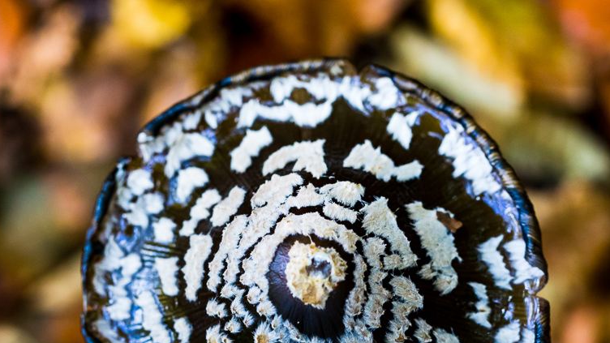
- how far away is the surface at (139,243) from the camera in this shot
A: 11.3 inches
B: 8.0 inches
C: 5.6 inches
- C
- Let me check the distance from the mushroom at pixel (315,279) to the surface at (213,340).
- 0.8 inches
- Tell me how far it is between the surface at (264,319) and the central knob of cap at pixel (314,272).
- 0.5 inches
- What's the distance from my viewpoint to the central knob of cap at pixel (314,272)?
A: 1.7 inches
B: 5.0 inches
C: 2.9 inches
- B
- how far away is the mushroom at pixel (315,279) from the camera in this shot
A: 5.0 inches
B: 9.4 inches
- A
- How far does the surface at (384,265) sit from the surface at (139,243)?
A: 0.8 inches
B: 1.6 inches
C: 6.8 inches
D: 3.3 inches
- B
